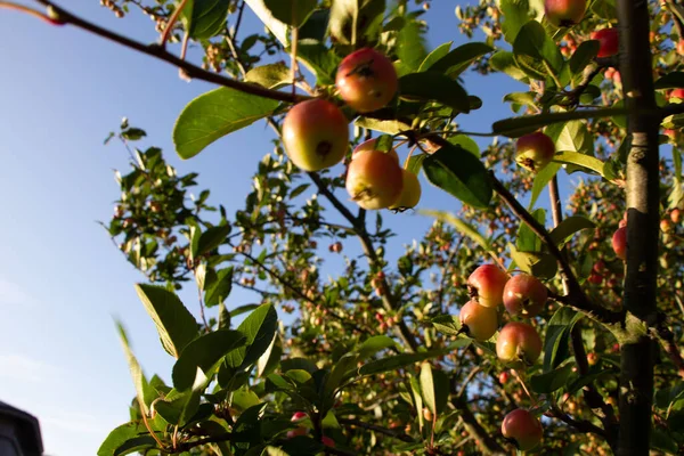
From the camera, how far is the ripe apple at pixel (315, 135)? Tell me briefly. I'd say 31.6cm.
Of the green leaf at pixel (217, 117) and point (652, 197), which sits deeper in the scene? Tell me briefly. That would be point (652, 197).
Looking at this photo, is point (635, 279) farther from the camera than point (414, 91)? Yes
Depth to point (221, 103), please. Tell me briefly. Approximately 35.5cm.
How far is it from the ripe apple at pixel (315, 135) over to the green leaf at pixel (217, 117)? Tell me briefly. My estimate is 6.9cm.
Q: distance between point (221, 103) and point (414, 91)? Tell me briefly. 9.7cm
